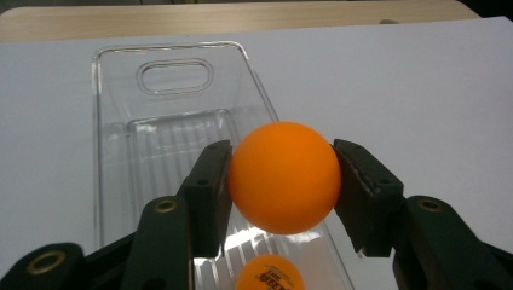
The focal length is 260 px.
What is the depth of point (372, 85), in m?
0.314
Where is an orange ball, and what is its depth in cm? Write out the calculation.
Position in the image: (283, 173)
Opposite edges: (245, 138), (323, 216)
Span in pixels = sqrt((323 - 245)**2 + (216 - 138)**2) = 110 px
Actual span ~ 3.5 cm
Depth = focal length * actual span / span in pixels = 260 * 3.5 / 110 = 8.3 cm
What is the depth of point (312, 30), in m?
0.353
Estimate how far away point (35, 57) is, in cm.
24.5
